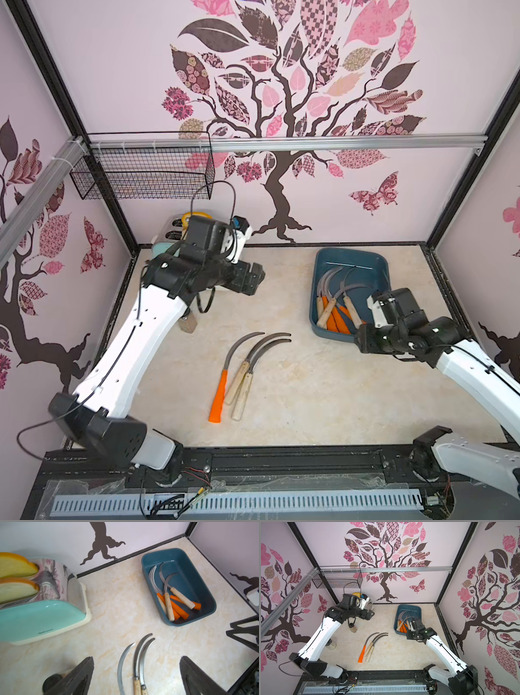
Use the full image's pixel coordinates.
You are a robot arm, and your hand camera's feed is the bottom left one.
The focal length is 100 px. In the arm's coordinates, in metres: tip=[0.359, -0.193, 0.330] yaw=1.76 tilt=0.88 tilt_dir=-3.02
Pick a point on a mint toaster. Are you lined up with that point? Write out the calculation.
Mint toaster: at (39, 617)
Where the gripper would land if it went straight down: (128, 654)
Offset right in the image ≈ -0.231 m
Offset up in the image ≈ 0.086 m
Image right, in the arm's axes = (cos(yaw), sin(yaw)) = (cos(1.76), sin(1.76)) = (-0.188, 0.982)
Image up, in the arm's axes = (-sin(yaw), cos(yaw)) = (-0.982, -0.188)
Move = offset right × image right + offset up × image up = -0.231 × (-0.188, 0.982) + 0.086 × (-0.982, -0.188) = (-0.041, -0.243) m
Goal = tip + move = (0.359, -0.193) + (-0.041, -0.243) = (0.318, -0.436) m
Distance to move = √((-0.041)² + (-0.243)²) = 0.246 m
Lined up (within 0.02 m)? 0.246 ≥ 0.02, so no
